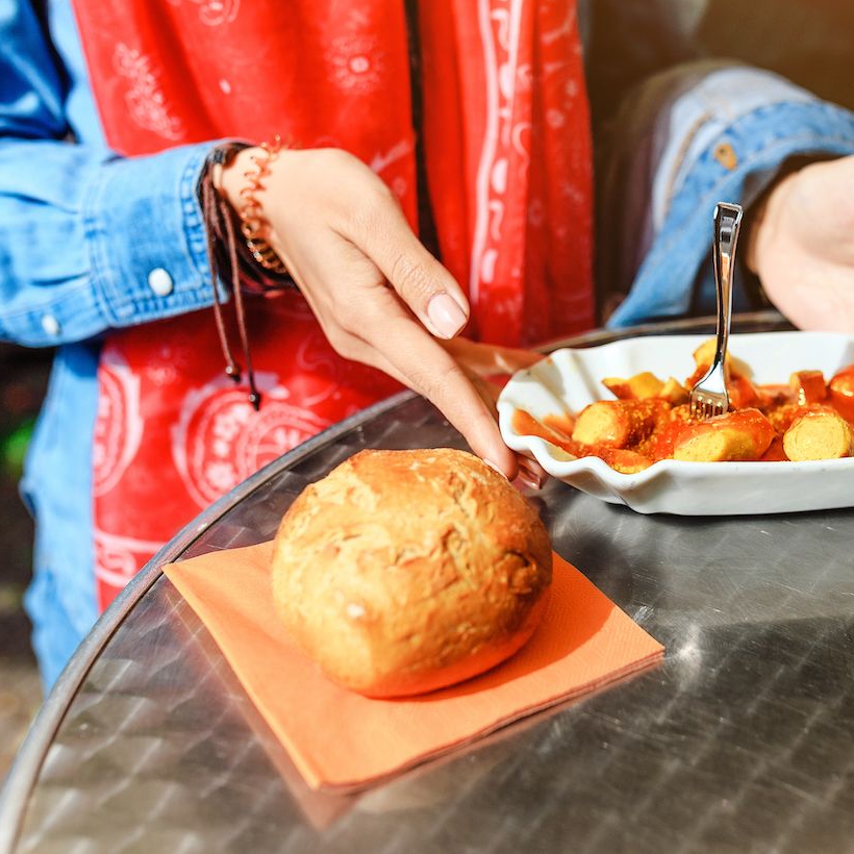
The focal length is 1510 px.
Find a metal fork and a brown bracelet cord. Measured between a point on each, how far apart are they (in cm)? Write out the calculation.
Metal fork: pixel (724, 270), depth ≈ 64.4 cm
Brown bracelet cord: pixel (233, 254), depth ≈ 67.0 cm
Offset in the image plane ≈ 21.6 cm
Depth offset = 67.0 - 64.4 = 2.6 cm
Distance = √(offset in the image plane² + depth offset²) = √(21.6² + 2.6²) = 21.8 cm
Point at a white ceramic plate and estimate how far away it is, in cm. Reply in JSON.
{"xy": [774, 481], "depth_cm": 58.6}
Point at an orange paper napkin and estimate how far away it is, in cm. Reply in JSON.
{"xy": [405, 722], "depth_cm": 51.8}
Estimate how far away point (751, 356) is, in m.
0.692
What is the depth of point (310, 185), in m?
0.638
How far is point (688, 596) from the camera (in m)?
0.577
